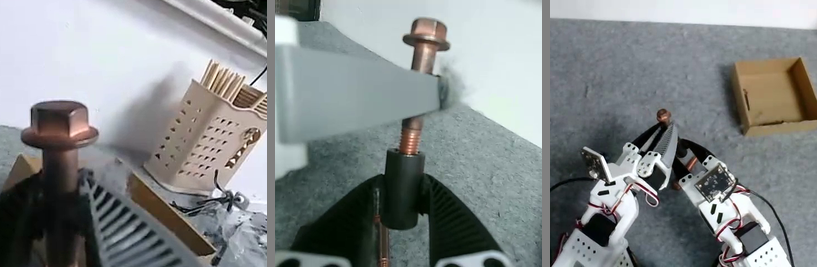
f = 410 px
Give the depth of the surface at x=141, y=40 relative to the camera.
It's about 60.6 cm away.
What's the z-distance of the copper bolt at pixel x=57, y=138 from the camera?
11.3 cm or so.
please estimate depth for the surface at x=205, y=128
Its depth is about 62.9 cm.
